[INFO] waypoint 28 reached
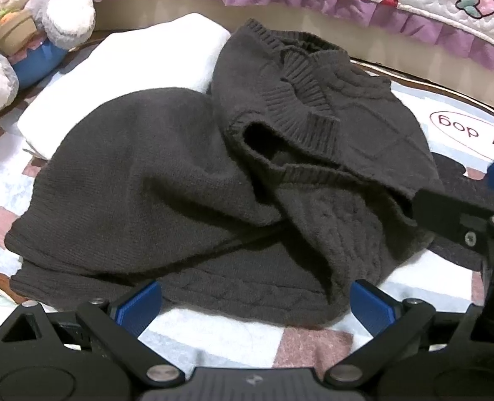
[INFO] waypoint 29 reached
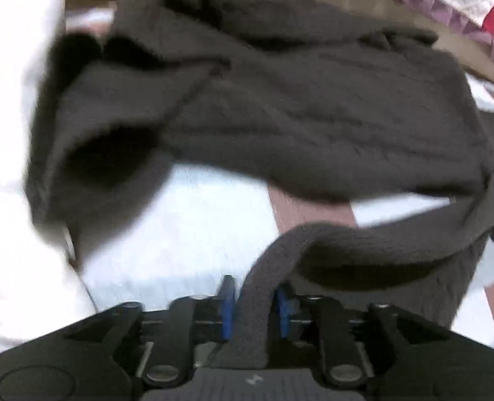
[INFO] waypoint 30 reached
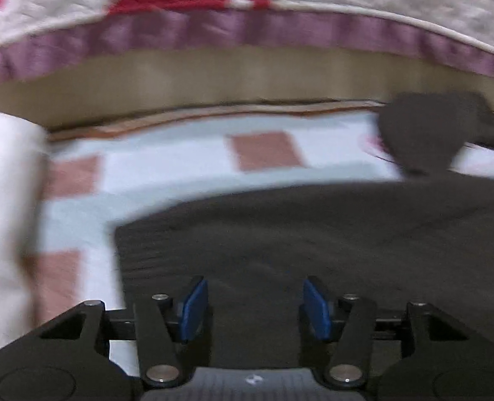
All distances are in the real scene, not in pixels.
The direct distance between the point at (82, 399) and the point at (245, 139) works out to 12.9 in.
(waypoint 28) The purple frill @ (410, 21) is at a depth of 15.8 in.
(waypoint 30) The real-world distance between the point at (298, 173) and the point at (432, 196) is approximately 5.3 in.
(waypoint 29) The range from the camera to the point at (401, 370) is 2.3 in.
